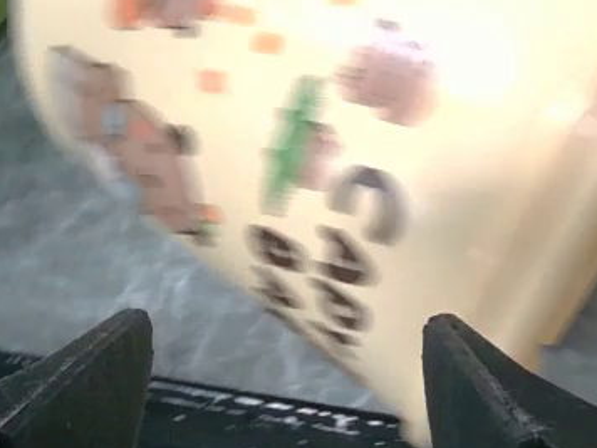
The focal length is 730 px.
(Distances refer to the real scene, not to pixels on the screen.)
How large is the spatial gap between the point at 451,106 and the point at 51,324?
407mm

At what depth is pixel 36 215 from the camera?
0.527m

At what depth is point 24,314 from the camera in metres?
0.525

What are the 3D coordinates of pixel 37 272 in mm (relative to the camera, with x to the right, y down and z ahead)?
(-186, 35, 523)

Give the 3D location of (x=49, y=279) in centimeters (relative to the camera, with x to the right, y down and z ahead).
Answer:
(-17.6, 3.9, 51.9)

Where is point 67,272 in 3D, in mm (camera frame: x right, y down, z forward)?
(-162, 34, 514)

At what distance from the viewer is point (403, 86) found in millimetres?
192

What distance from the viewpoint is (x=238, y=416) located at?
1.510 ft

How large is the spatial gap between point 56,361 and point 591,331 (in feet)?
1.127

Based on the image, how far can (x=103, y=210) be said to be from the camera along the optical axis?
1.663 feet

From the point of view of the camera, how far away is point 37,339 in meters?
0.520

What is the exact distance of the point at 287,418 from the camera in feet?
1.474

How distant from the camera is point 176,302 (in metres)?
0.482

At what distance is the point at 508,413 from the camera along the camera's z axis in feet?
0.291
